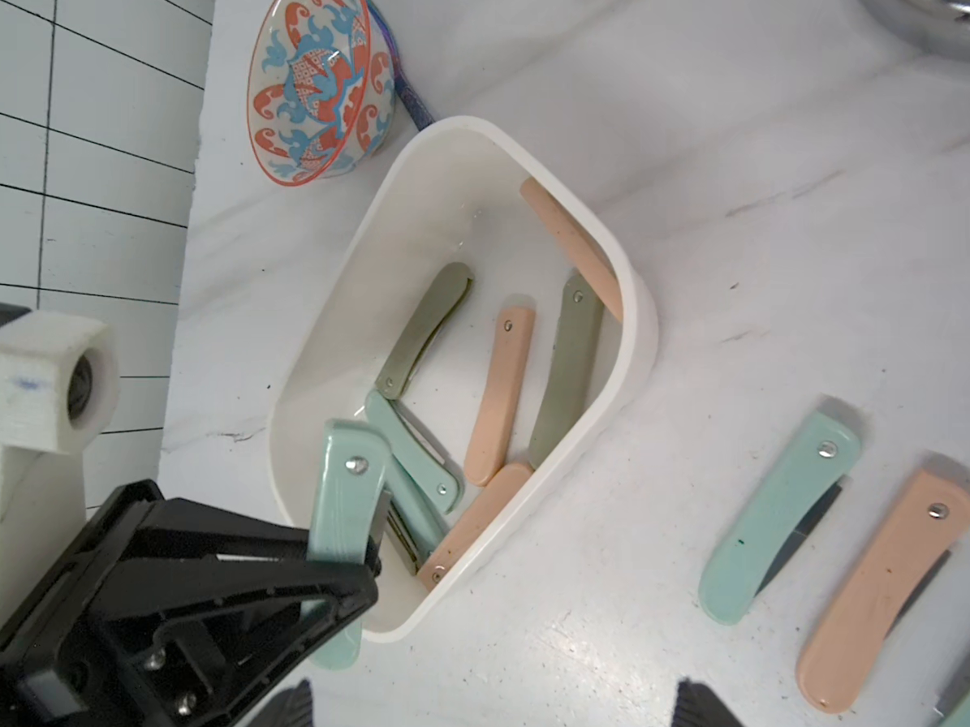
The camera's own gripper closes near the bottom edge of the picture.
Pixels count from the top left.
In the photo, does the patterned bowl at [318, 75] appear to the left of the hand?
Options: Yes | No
Yes
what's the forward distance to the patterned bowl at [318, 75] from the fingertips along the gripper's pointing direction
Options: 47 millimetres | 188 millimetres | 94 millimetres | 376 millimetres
376 millimetres
